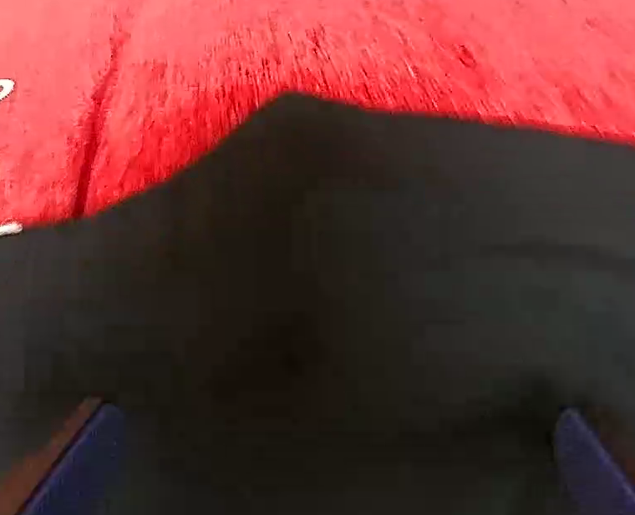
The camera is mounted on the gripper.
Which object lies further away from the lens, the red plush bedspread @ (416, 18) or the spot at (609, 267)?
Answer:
The red plush bedspread @ (416, 18).
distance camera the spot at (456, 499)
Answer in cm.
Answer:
~11.0 cm.
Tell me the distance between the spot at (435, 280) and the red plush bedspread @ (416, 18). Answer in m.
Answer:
~0.128 m.
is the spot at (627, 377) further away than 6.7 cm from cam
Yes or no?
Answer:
Yes.
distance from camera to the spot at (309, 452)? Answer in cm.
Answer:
~11.9 cm.
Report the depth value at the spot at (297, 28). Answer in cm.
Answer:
~20.3 cm.
